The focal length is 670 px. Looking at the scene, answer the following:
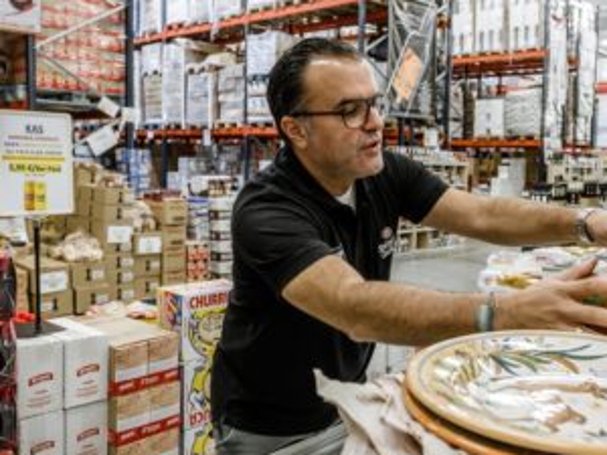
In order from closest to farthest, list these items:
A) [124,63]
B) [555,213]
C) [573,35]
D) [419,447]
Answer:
[419,447]
[555,213]
[124,63]
[573,35]

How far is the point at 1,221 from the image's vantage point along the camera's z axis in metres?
5.02

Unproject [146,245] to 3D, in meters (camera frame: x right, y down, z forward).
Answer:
(-1.22, 0.14, 5.61)

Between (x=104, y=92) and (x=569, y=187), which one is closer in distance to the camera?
(x=104, y=92)

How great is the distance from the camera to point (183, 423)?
304cm

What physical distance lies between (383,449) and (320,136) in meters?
1.26

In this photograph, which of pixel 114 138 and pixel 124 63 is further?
pixel 124 63

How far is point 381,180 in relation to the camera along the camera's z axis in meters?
2.04

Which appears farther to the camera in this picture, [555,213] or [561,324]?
[555,213]

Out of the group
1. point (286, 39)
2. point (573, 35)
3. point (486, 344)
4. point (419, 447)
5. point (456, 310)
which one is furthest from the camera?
point (573, 35)

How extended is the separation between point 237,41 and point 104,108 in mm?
3820

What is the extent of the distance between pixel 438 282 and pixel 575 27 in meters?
4.55

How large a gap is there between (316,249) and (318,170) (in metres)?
0.51

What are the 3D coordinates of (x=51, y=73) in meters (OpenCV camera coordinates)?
(-2.06, -1.30, 5.91)

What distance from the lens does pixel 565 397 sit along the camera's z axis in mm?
598

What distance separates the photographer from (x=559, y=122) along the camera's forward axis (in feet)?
25.3

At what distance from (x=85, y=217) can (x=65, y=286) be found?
30.4 inches

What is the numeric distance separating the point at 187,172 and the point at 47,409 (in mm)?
7703

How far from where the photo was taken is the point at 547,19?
718 centimetres

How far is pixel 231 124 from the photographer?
25.7 feet

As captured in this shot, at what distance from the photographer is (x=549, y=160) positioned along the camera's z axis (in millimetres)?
7728

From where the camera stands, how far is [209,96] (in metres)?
8.11

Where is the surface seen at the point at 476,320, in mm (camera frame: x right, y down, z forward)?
(261, 137, 962)
